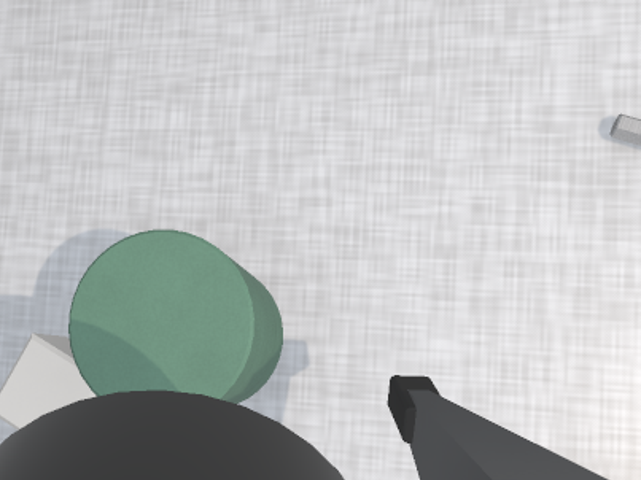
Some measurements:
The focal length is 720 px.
Q: Along the tool's pointing axis, how far past the tip is the cube at pixel (40,382)? Answer in a sentence.
A: It's 5 cm.
Q: Up or down, in the image from the gripper's camera, to point the fingers at the cylinder? Answer in a sentence.
A: Nudge it up.
Q: Which way and how far, on each of its three axes, should the hand travel to reach point (471,215)? Reply in plain English.
A: To get to point (471,215): 9 cm to the right, 3 cm up and 7 cm forward.
Q: How far left/right must the TCP travel to sit in line with the cube at pixel (40,382)? Tell me briefly.
A: 5 cm to the left.
